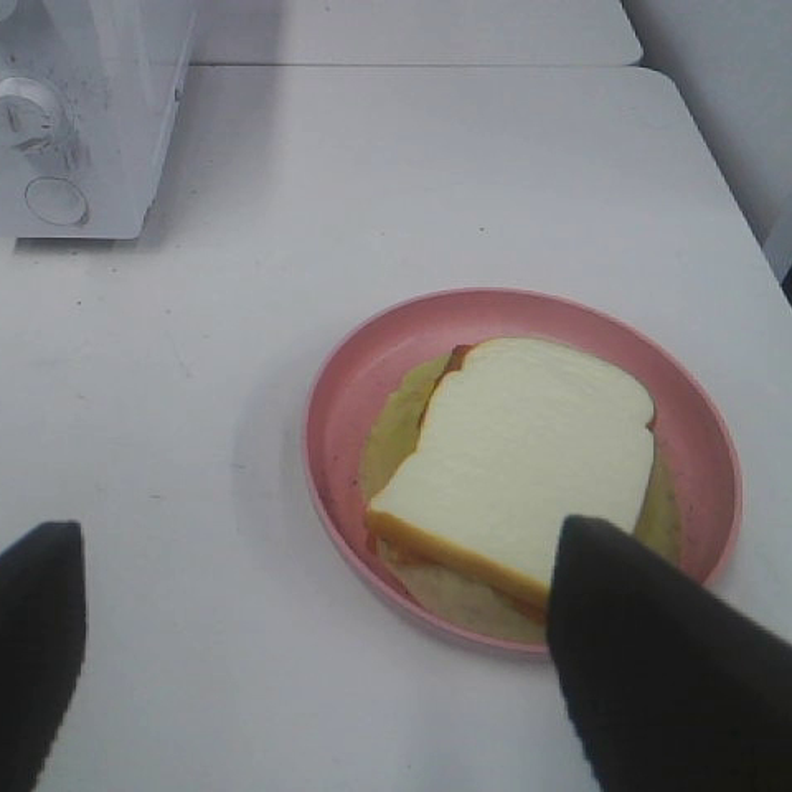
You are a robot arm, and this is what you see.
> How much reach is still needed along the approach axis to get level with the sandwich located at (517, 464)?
About 22.3 cm.
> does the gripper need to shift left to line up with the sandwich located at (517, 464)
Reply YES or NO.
NO
